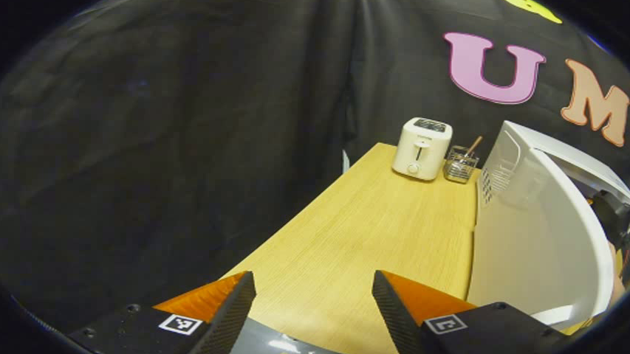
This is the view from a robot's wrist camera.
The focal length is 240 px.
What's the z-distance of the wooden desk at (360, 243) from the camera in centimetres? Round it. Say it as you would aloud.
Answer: thirty-eight centimetres
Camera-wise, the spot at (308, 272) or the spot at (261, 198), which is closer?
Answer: the spot at (308, 272)
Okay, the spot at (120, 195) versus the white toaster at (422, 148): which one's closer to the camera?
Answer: the spot at (120, 195)
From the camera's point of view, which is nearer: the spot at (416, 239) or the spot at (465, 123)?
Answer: the spot at (416, 239)
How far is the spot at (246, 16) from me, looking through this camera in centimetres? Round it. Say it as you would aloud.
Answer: thirty-five centimetres
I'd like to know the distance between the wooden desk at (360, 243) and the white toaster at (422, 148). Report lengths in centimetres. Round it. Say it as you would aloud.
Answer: thirty-one centimetres
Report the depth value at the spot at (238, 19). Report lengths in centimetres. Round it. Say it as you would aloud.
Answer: thirty-four centimetres
